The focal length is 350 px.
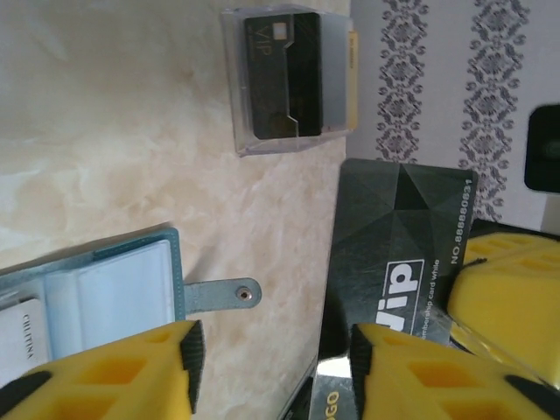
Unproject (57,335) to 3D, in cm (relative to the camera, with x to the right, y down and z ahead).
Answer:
(-9.1, 5.1, 14.3)

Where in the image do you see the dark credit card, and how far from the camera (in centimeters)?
(398, 237), 9.7 centimeters

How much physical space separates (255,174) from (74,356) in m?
0.24

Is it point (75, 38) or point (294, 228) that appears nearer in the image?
point (75, 38)

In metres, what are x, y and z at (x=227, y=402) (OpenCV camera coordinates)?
(-0.041, 0.163, 0.294)

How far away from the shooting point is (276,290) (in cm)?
36.7

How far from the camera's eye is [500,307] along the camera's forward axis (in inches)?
4.10

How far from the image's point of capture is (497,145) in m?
0.52

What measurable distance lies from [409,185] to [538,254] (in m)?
0.07

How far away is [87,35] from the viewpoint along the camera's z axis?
0.15m

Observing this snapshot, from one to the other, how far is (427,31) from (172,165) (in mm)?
510

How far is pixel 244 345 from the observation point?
315 millimetres

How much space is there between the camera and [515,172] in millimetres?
517

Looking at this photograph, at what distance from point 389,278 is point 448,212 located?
0.087 ft

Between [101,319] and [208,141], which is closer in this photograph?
[101,319]

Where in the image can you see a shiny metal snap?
(247, 295)

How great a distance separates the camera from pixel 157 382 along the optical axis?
66 mm

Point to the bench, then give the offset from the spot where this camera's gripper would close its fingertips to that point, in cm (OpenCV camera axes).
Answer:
[106, 115], offset (-8.3, -8.2, 7.3)

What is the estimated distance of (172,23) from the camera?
200mm

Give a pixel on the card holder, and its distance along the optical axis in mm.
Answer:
[176,254], 214 mm

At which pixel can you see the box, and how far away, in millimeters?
(234,87), 263 millimeters

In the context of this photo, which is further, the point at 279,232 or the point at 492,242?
the point at 279,232
